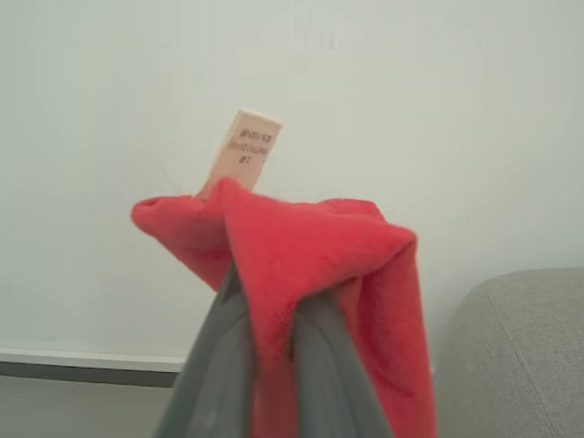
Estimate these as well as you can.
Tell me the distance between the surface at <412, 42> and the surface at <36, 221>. About 60.1 centimeters.
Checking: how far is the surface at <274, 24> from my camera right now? Around 50.7 centimeters.
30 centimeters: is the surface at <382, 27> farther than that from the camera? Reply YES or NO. YES.
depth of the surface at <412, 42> That's 49.5 centimeters.
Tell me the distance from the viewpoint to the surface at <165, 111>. About 56.4 centimeters from the camera.
